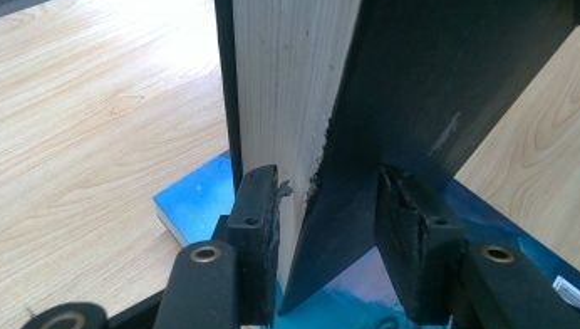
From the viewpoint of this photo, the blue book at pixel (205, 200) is 22.6 cm away.
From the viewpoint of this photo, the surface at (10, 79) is 31.9 cm away.
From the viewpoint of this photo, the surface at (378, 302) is 19.6 cm away.
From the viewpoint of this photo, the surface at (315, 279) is 17.8 cm away.
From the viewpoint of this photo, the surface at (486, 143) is 32.3 cm away.
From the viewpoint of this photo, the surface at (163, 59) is 35.0 cm away.
